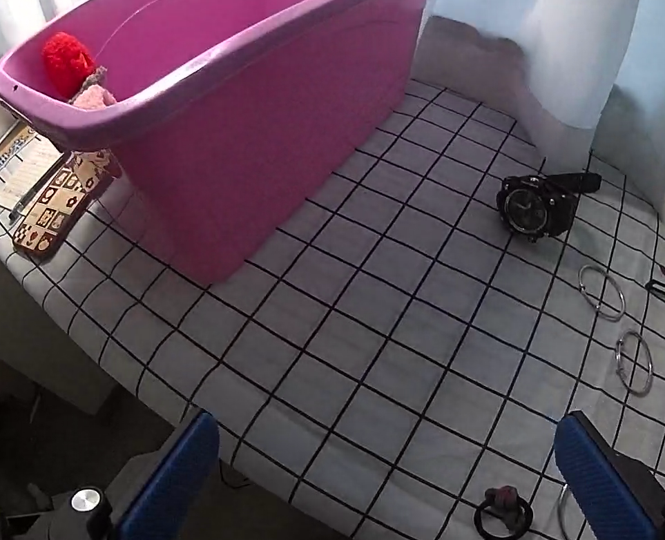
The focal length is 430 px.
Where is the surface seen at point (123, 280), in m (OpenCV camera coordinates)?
(-0.182, 0.006, 0.336)

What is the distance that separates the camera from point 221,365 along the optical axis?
0.292 m

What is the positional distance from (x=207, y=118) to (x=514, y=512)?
0.945 ft

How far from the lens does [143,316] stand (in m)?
0.315

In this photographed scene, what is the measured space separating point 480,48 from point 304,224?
0.918 feet

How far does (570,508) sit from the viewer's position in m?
0.219

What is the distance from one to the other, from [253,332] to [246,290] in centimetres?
3.7

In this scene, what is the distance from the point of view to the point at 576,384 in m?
0.266

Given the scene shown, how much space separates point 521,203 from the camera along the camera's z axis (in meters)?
0.320

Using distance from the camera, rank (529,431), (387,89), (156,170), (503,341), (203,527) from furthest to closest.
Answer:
(203,527)
(387,89)
(503,341)
(529,431)
(156,170)

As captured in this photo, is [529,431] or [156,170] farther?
[529,431]

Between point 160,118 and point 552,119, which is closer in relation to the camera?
point 160,118

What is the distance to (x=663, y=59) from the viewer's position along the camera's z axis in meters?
0.275

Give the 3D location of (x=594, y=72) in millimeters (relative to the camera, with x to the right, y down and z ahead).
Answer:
(210, -170, 276)

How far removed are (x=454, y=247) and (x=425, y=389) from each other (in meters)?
0.123

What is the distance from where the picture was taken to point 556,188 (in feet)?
1.015

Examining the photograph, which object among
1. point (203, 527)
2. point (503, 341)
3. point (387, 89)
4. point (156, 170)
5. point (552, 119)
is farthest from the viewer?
point (203, 527)

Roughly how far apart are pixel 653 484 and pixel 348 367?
9.20 inches

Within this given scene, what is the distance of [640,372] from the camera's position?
26.5 cm

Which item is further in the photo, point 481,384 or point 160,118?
point 481,384

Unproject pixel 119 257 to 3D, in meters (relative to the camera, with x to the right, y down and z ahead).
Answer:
(-0.194, -0.013, 0.350)

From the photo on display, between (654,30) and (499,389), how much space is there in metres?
0.367

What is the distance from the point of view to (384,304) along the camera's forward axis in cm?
31.2
